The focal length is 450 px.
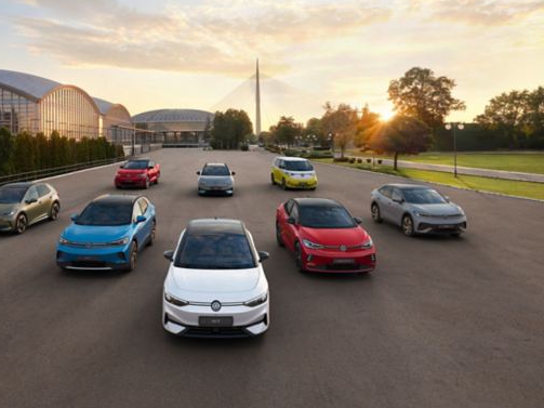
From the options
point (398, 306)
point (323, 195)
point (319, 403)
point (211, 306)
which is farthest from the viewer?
point (323, 195)

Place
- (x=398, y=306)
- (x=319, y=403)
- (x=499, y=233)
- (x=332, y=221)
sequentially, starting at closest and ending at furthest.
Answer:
(x=319, y=403), (x=398, y=306), (x=332, y=221), (x=499, y=233)

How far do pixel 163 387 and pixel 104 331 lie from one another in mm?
2063

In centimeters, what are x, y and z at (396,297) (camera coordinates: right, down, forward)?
(247, 187, 959)

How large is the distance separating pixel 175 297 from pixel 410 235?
10.5 m

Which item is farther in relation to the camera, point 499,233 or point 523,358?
point 499,233

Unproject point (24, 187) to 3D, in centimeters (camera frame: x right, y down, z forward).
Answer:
(-874, -55, 1483)

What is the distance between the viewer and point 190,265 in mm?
7772

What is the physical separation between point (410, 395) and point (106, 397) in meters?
3.72

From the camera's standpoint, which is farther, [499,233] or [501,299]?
[499,233]

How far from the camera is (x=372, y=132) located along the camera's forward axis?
5193cm

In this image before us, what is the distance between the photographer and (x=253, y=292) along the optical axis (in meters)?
7.05

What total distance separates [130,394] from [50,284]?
5023 millimetres

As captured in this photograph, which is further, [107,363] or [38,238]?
[38,238]

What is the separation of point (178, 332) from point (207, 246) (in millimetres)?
1994

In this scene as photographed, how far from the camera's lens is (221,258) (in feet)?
26.3

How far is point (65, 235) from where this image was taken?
399 inches

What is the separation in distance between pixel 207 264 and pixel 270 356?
1963mm

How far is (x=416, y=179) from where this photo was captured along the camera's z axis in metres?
36.8

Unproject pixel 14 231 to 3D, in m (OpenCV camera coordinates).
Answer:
(-8.34, 0.90, 13.63)

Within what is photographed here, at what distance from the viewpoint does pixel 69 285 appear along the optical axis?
30.5 feet

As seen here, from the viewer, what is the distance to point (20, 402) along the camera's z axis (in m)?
5.09

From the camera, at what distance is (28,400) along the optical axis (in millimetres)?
5121
